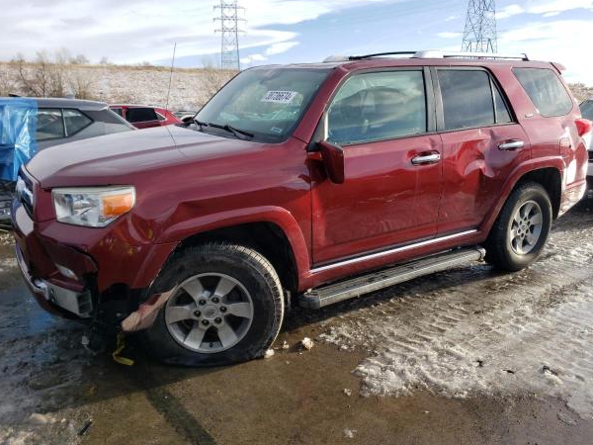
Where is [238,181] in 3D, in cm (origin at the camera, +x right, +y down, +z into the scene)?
(-34, -24, 305)

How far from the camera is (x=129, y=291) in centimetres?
288

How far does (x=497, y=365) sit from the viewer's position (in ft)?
10.9

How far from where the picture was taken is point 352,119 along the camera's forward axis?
3600 millimetres

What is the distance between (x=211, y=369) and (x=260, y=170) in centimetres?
130

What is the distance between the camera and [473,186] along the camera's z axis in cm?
420

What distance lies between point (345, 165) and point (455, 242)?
1.43 metres

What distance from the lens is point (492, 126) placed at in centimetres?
436

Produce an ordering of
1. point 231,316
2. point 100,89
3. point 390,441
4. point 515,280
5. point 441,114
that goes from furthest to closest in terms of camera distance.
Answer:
point 100,89 > point 515,280 > point 441,114 > point 231,316 > point 390,441

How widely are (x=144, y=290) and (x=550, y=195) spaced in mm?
4044

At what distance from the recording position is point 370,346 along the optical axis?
3.56 meters

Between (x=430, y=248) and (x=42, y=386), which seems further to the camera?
(x=430, y=248)

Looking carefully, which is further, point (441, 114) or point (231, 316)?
point (441, 114)

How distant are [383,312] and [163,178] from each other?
212 cm

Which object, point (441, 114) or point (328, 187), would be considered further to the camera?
point (441, 114)

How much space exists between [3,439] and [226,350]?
1257 millimetres

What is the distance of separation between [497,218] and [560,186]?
0.84 metres

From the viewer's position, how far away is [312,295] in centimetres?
344

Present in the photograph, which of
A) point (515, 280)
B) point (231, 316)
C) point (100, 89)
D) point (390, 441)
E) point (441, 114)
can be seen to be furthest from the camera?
point (100, 89)

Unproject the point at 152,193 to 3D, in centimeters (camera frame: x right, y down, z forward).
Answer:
(-79, -16, 283)

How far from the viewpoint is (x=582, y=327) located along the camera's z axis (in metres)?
3.85

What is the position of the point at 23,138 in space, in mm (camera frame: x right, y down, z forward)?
(-3345, -1023, 6335)

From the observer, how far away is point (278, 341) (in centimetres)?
366
